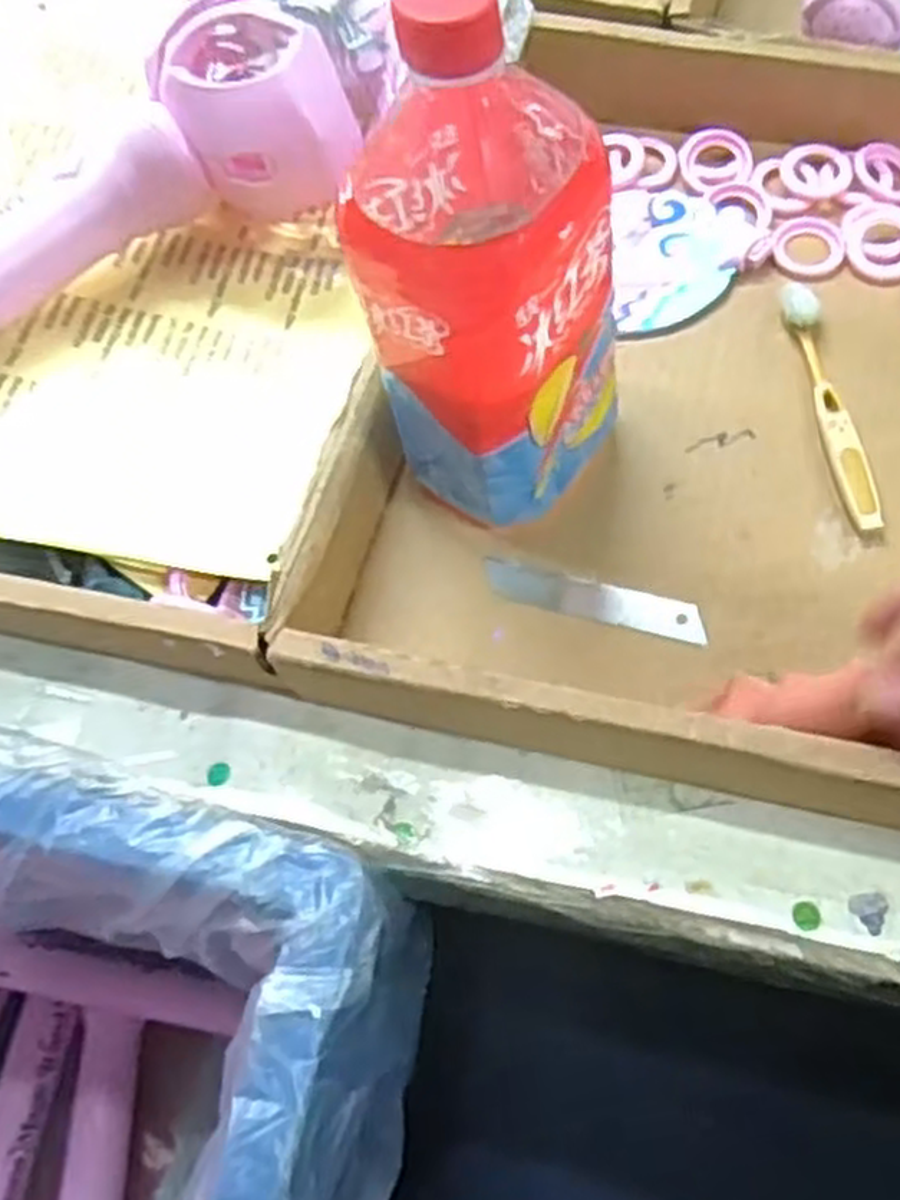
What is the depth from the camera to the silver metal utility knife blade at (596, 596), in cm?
44.4
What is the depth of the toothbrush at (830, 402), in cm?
48.0
